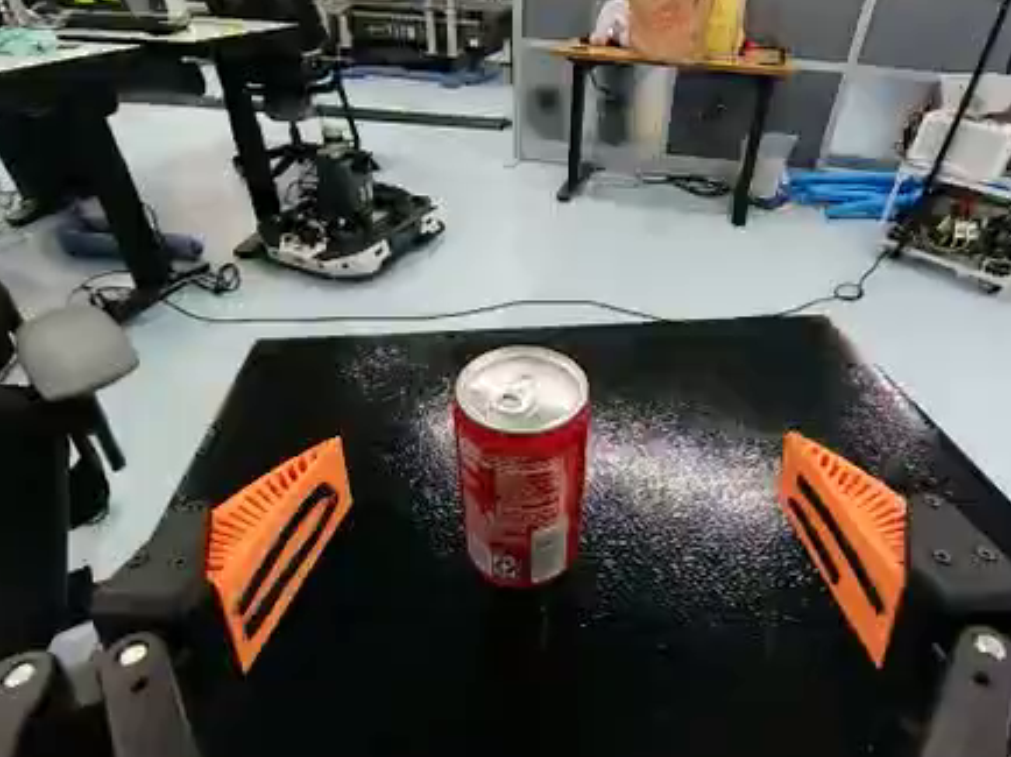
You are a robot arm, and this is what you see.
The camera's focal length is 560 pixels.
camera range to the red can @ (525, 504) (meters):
0.228
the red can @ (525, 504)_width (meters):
0.052
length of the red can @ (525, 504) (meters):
0.114
